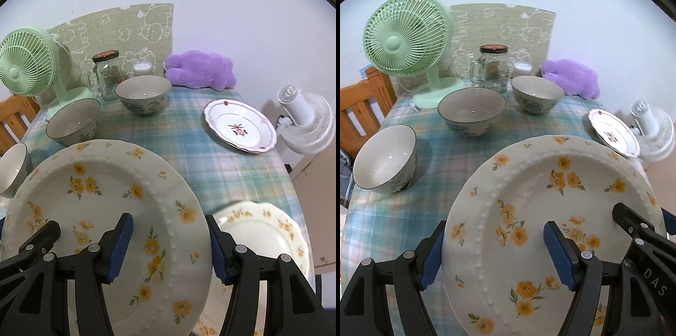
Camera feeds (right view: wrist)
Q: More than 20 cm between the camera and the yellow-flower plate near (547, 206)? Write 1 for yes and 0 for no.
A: 0
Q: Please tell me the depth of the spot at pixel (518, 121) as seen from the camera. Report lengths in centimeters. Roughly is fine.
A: 35
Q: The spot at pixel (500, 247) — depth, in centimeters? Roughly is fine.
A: 10
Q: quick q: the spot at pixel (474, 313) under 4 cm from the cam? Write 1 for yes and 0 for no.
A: 0
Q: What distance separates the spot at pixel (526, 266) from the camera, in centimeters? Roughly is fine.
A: 10
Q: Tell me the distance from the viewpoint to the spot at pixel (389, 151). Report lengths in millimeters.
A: 224
